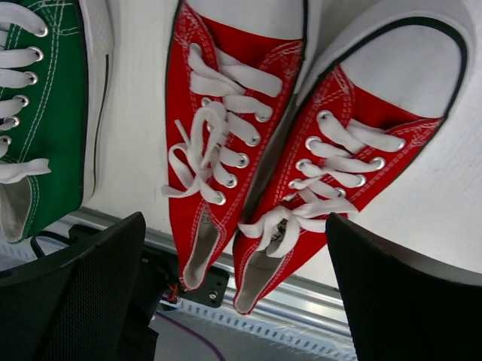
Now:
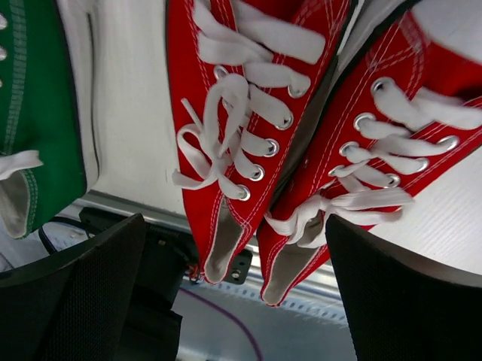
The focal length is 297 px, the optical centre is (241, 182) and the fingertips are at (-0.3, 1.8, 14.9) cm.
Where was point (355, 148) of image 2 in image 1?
[308, 164]
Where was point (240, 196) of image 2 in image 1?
[217, 201]
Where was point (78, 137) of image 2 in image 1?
[83, 153]
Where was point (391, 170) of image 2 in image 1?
[338, 184]
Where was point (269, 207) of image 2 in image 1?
[242, 219]
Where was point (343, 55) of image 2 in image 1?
[299, 95]
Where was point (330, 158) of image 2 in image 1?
[289, 172]
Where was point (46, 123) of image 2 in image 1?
[58, 138]
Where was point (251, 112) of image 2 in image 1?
[227, 132]
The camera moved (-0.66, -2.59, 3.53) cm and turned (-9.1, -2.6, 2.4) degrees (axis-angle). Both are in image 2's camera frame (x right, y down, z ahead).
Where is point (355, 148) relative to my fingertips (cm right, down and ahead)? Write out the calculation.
In image 1: (308, 164)
Lens distortion: small
Without the rotation = (308, 164) rotated by (9.1, 2.6, -2.4) degrees = (322, 112)
Parallax in y = 112 - 148 = -36 px
Pixels from centre = 112 - 182 = -70 px
Depth = (focal length * move down - pixels from centre * move ahead) / parallax = (297 * (-2.59) - (-70) * 3.53) / (-36) = (-769.23 - (-247.1)) / (-36) = -522.13 / (-36) = 14.5 cm
Right of the camera = (x - centre x) * depth / focal length = (355 - 241) * 14.5 / 297 = 5.6 cm
Down from the camera = (y - centre y) * depth / focal length = (148 - 182) * 14.5 / 297 = -1.7 cm
Offset = (right, down, depth) - fingertips = (5.6, -1.7, 14.5) - (-0.3, 1.8, 14.9) = (5.9, -3.5, -0.4) cm
Would the fingertips close on that exact spot? no
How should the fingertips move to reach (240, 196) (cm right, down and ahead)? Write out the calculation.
In image 1: (217, 201)
Lens distortion: small
Without the rotation = (217, 201) rotated by (9.1, 2.6, -2.4) degrees = (230, 154)
Parallax in y = 154 - 196 = -42 px
Pixels from centre = 154 - 182 = -28 px
Depth = (focal length * move down - pixels from centre * move ahead) / parallax = (297 * (-2.59) - (-28) * 3.53) / (-42) = (-769.23 - (-98.84)) / (-42) = -670.39 / (-42) = 16.0 cm
Right of the camera = (x - centre x) * depth / focal length = (240 - 241) * 16.0 / 297 = -0.1 cm
Down from the camera = (y - centre y) * depth / focal length = (196 - 182) * 16.0 / 297 = 0.8 cm
Offset = (right, down, depth) - fingertips = (-0.1, 0.8, 16.0) - (-0.3, 1.8, 14.9) = (0.2, -1.0, 1.1) cm
Would the fingertips close on that exact spot? maybe
